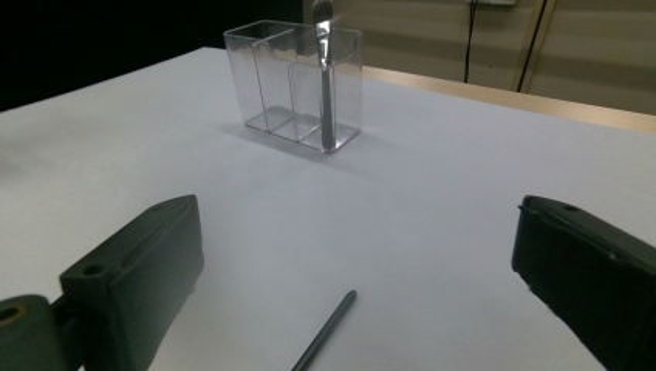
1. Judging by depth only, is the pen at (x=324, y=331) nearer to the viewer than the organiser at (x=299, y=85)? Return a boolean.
true
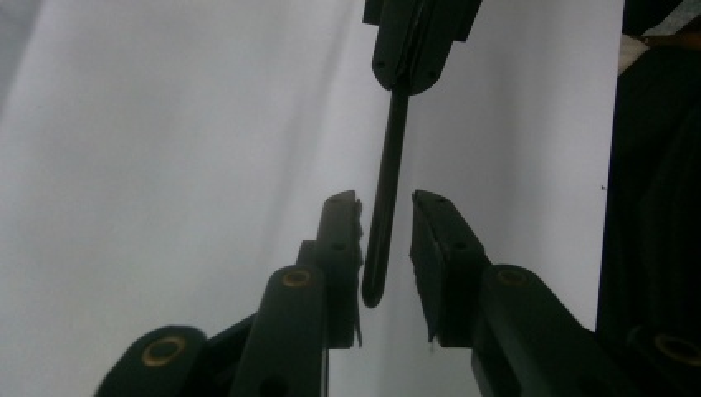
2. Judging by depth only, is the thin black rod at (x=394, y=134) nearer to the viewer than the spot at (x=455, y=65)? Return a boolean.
true
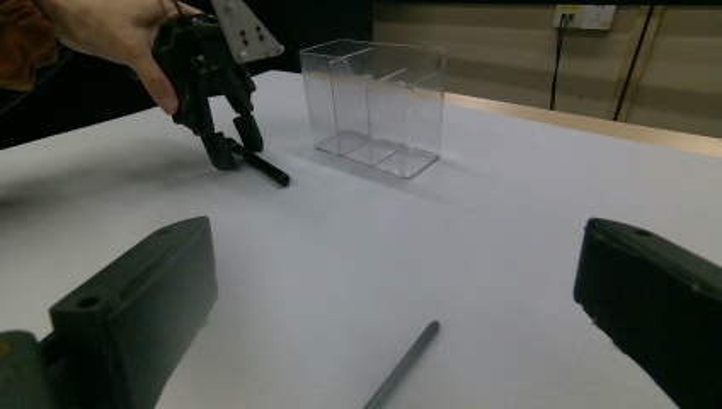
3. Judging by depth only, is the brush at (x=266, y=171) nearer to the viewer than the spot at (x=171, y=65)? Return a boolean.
false
